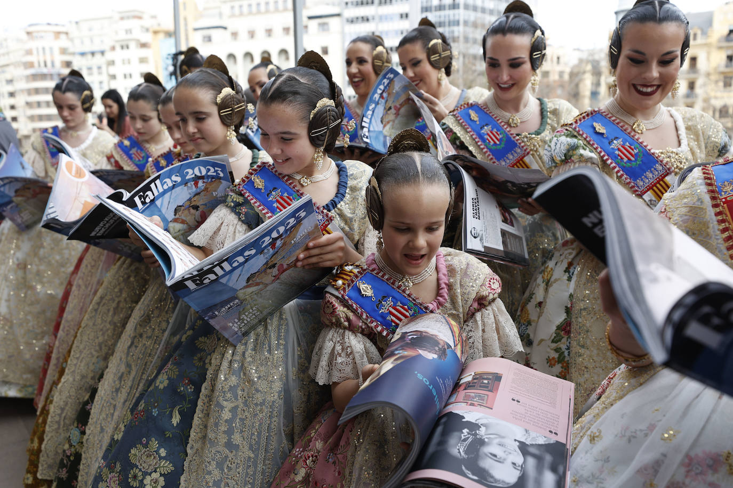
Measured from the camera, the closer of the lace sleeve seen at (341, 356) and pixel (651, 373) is pixel (651, 373).
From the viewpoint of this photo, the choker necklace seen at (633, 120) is one hundred eighty centimetres away.
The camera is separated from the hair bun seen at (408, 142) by one hundred forty-eight centimetres.
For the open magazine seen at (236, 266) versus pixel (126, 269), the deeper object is pixel (126, 269).
